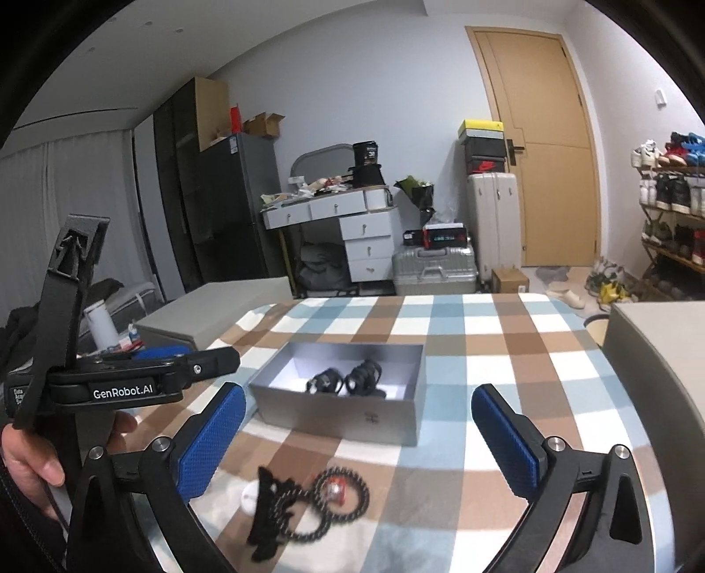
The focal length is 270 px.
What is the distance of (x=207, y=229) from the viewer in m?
2.12

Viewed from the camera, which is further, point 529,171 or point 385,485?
point 529,171

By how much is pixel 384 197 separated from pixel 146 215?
2.69 metres

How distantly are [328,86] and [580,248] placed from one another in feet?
8.12

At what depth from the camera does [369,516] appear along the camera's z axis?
173mm

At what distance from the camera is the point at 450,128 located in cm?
163.0

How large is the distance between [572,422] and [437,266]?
4.220 ft

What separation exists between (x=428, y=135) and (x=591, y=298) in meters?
1.60

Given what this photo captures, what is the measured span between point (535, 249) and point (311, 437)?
221.0 cm

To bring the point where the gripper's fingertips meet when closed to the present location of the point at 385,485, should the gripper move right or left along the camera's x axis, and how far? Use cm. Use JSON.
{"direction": "right", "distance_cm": 2.1}

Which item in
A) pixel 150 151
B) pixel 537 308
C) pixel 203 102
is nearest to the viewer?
pixel 537 308

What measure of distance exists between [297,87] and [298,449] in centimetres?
261.0

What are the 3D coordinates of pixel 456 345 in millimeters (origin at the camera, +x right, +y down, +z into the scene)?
(144, 59, 389)

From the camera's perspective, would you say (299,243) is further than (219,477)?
Yes

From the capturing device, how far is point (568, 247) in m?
1.70

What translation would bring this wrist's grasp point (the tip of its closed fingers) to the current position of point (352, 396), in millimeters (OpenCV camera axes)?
(-8, 43, 101)

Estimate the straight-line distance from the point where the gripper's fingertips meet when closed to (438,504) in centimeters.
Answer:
14.7

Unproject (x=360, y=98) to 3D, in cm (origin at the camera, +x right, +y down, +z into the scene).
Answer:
(0.2, -165.2, 170.4)

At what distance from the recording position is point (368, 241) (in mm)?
1746

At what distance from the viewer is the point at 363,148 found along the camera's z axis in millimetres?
1526

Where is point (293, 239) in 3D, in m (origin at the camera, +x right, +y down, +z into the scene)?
(-0.563, -0.561, 2.189)

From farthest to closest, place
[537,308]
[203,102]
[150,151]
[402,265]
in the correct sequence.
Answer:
[150,151] > [203,102] > [402,265] > [537,308]

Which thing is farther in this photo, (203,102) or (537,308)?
(203,102)

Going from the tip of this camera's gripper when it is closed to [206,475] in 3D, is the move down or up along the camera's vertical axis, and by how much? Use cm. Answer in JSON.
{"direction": "down", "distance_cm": 2.0}

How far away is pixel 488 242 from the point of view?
145.8 cm

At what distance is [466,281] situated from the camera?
140.5 centimetres

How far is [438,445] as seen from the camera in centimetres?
23.2
